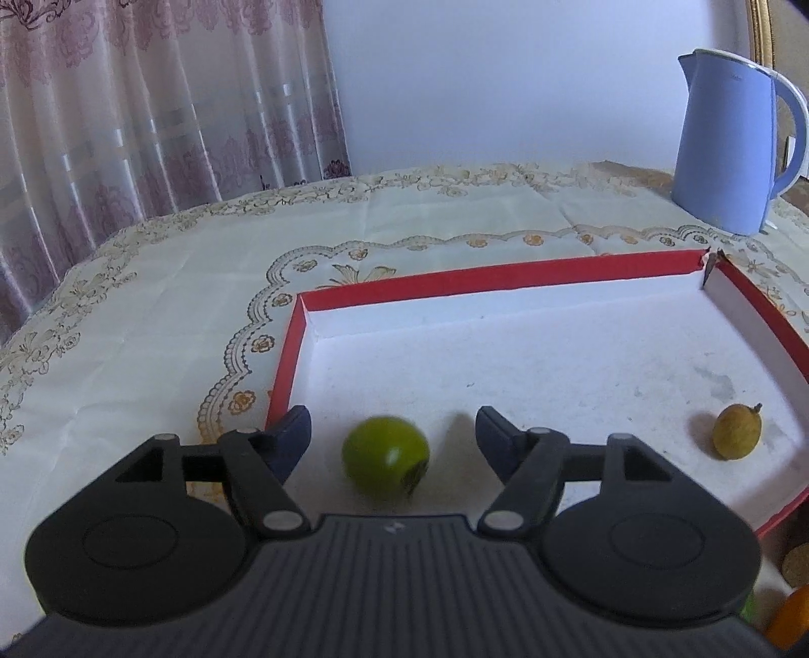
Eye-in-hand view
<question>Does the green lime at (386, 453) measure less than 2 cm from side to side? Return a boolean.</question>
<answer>false</answer>
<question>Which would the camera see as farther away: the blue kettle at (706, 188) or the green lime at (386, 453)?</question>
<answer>blue kettle</answer>
